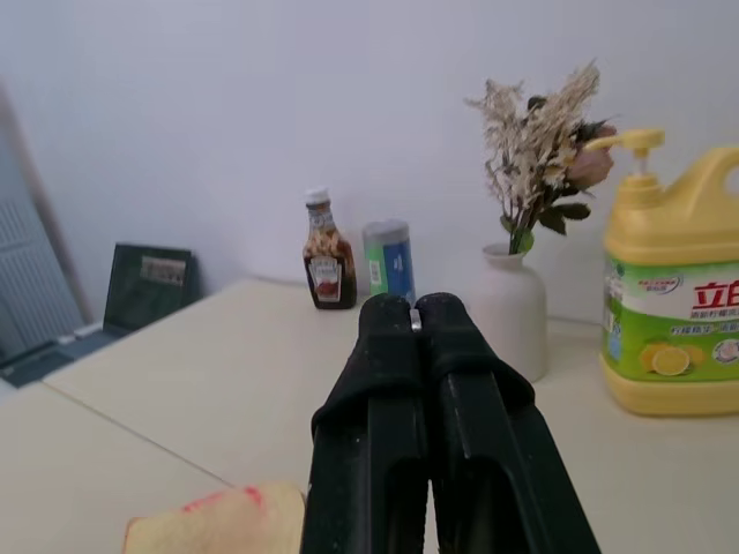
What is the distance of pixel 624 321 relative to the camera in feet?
1.24

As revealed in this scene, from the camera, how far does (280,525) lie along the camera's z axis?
1.107 feet

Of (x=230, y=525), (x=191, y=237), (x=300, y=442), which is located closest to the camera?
(x=230, y=525)

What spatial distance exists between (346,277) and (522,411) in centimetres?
62.7

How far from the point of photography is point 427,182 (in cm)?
63.2

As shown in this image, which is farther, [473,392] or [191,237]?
[191,237]

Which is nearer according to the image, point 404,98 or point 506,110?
point 506,110

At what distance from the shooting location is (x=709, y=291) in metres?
0.35

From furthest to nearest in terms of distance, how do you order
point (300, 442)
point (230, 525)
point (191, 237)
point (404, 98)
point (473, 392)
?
point (191, 237) > point (404, 98) > point (300, 442) > point (230, 525) > point (473, 392)

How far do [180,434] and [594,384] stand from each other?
0.43 m

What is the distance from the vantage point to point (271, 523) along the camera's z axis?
0.34m

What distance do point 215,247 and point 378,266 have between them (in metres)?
0.51

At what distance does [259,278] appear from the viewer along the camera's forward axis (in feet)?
3.01

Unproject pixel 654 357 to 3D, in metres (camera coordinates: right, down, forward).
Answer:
(0.240, 0.066, 0.372)

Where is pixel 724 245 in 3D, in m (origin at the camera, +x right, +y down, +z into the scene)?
(0.272, -0.024, 0.339)

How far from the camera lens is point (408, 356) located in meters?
0.07

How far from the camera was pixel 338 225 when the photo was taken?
2.454 ft

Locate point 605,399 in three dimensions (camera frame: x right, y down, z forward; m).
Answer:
(0.233, 0.118, 0.435)

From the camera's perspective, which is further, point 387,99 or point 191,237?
point 191,237

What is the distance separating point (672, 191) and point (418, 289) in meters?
0.39

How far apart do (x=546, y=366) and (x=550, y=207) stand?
0.565 feet

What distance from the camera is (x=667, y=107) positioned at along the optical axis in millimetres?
451

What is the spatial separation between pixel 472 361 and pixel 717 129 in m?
0.52
